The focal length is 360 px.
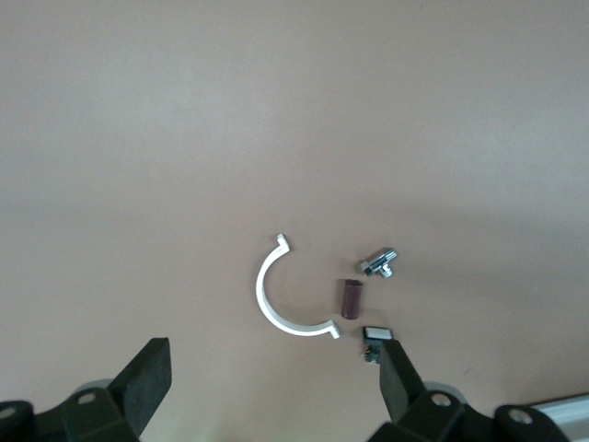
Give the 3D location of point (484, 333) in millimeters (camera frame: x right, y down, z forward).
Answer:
(324, 188, 613)

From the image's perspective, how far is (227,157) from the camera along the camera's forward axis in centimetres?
57.2

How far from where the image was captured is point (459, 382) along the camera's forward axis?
63.2 cm

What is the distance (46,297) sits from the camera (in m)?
0.63

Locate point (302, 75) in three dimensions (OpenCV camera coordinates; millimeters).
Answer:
(7, -228, 544)

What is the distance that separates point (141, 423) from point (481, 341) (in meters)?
0.63

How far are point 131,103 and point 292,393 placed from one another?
568 millimetres

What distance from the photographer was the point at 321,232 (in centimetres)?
59.0

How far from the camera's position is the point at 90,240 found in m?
0.61

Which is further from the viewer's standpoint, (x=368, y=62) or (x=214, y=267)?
(x=214, y=267)

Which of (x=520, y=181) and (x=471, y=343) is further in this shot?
(x=471, y=343)

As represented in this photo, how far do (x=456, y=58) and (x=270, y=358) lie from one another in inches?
22.74

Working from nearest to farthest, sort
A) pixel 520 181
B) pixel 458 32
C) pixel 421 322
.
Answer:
pixel 458 32 → pixel 520 181 → pixel 421 322

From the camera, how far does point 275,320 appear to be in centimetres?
60.0

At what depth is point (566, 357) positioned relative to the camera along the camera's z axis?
615 mm

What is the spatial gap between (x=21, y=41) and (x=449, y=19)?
653 mm

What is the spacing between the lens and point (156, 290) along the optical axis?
0.62m
